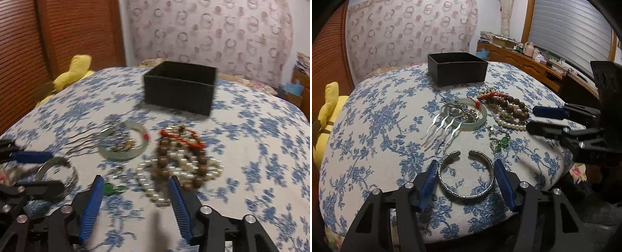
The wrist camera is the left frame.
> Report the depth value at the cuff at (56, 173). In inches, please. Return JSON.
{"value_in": 6.6}
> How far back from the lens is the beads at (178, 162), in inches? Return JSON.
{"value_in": 6.9}
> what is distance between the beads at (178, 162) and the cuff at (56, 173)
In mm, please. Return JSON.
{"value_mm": 157}
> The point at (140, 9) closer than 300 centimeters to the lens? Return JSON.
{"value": true}
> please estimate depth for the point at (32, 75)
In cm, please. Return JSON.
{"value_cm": 66.0}
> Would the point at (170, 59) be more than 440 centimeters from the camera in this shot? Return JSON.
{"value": false}
